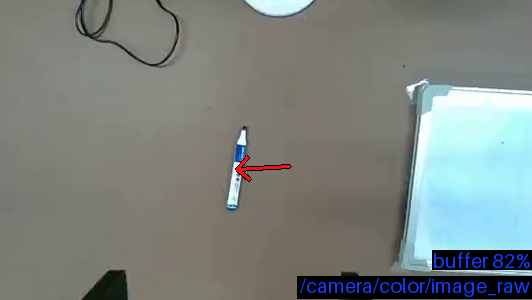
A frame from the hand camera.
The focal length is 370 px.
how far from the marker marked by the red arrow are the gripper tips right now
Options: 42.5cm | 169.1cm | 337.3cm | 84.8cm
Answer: 42.5cm
